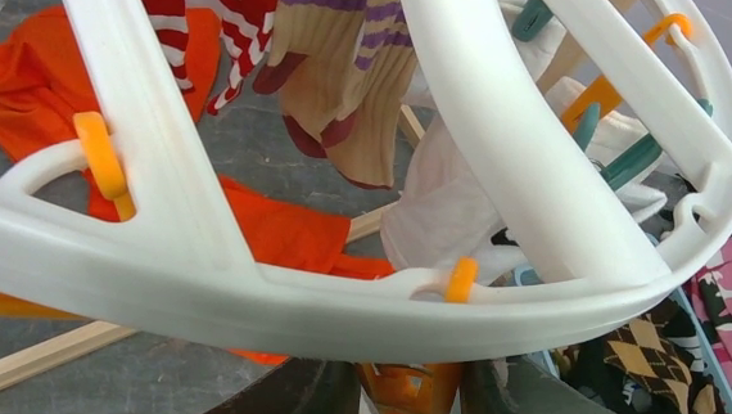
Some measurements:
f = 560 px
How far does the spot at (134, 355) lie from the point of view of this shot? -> Estimated at 51.6 cm.
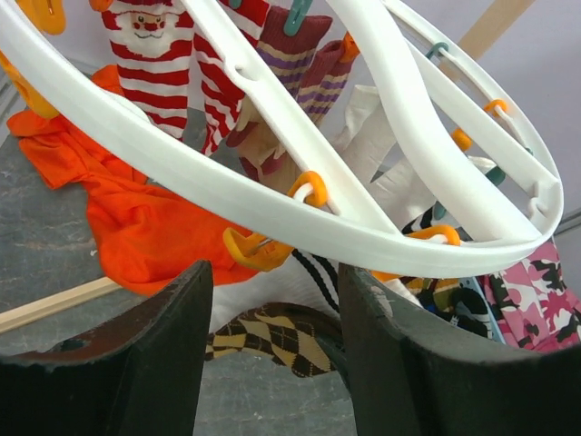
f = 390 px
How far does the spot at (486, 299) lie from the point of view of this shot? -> Estimated at 65.9 cm.
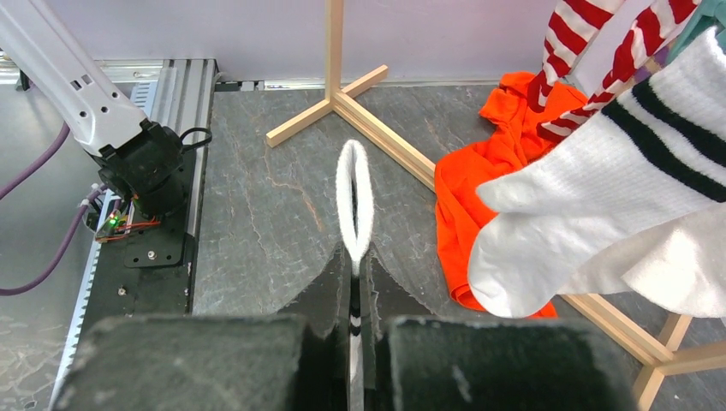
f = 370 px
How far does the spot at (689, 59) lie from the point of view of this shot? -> Estimated at 13.6 cm.
